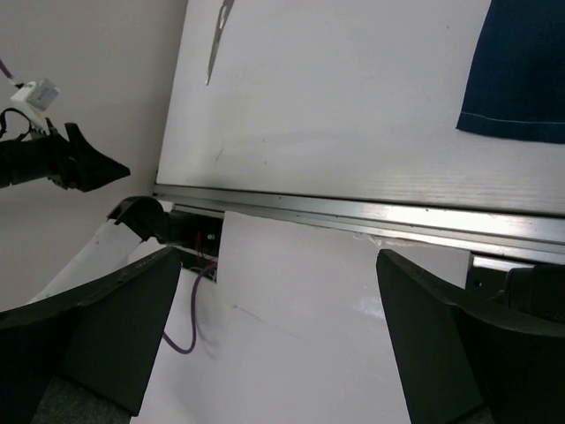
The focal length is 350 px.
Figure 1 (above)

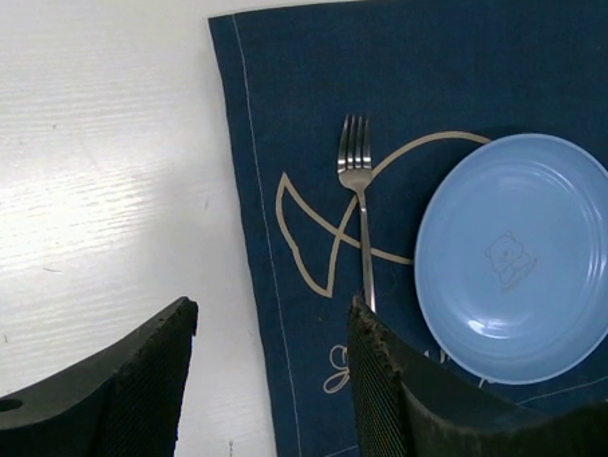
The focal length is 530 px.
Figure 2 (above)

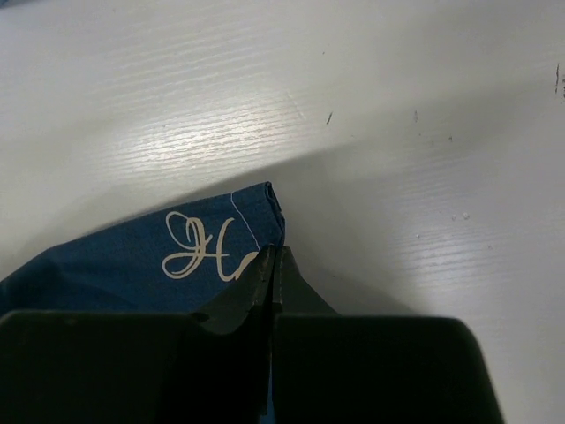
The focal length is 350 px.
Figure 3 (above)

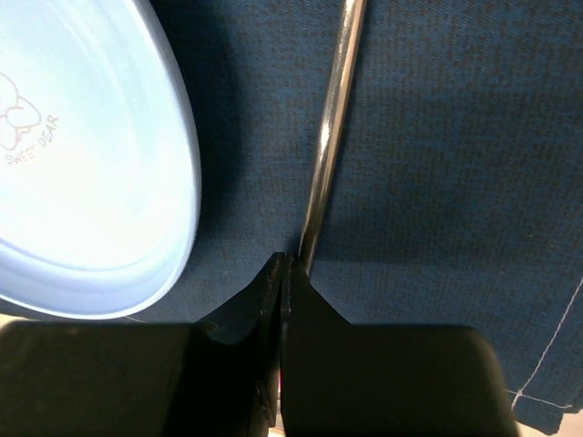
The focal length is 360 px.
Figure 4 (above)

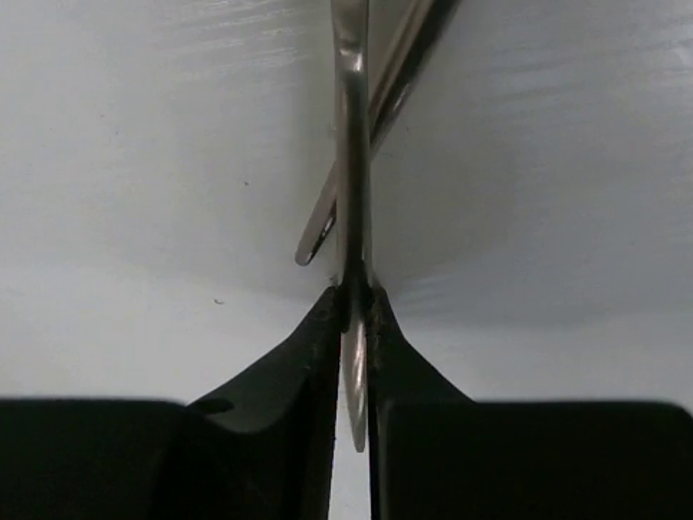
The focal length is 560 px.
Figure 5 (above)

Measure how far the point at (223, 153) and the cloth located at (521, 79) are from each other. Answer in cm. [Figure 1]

Approximately 48.5 cm

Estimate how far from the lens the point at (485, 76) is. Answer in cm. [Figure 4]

Approximately 9.8 cm

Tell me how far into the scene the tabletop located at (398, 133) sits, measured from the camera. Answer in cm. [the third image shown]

Approximately 18.9 cm

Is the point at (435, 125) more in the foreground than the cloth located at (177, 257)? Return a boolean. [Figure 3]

True

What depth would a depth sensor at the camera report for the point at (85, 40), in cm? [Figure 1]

Approximately 77.3 cm

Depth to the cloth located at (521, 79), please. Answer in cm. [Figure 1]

Approximately 30.4 cm

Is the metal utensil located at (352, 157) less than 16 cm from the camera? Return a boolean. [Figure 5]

True

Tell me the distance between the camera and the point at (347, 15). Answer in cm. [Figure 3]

Approximately 17.5 cm

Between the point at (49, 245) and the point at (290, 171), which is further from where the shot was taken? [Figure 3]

The point at (49, 245)

